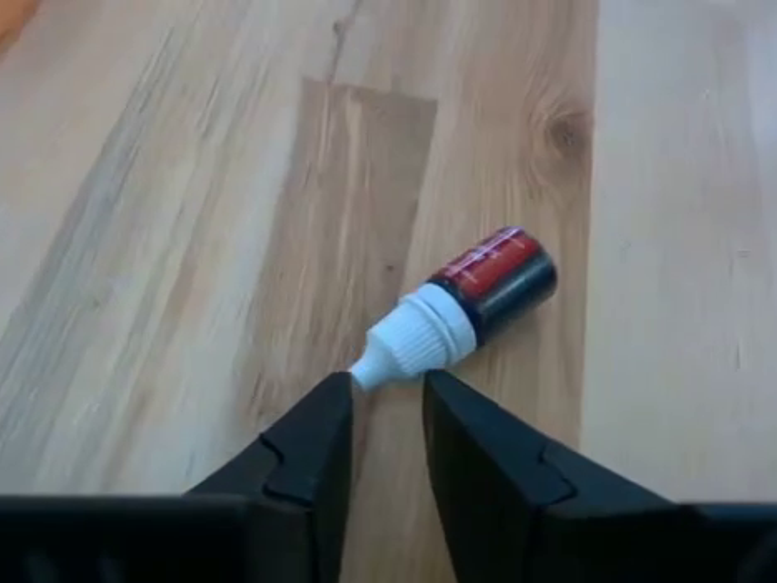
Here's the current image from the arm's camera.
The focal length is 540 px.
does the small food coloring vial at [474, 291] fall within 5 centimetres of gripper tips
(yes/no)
Yes

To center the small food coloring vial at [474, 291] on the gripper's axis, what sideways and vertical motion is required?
Right by 1.7 centimetres / up by 2.1 centimetres

